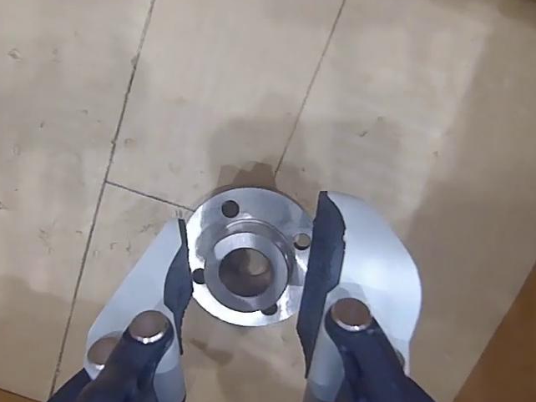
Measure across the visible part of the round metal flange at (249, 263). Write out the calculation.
Real span: about 4.8 cm
Edge pixels: (249, 188), (249, 326)
Span in pixels = 326 - 188 = 138 px
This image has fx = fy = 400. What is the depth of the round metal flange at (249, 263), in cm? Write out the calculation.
Depth = focal length * real span / span in pixels = 400 * 4.8 / 138 = 13.9 cm
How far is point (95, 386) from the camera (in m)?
0.075
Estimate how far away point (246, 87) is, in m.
0.145
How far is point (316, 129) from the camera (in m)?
0.149
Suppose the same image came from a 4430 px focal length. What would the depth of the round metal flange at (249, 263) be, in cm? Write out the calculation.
Depth = focal length * real span / span in pixels = 4430 * 4.8 / 138 = 154.1 cm
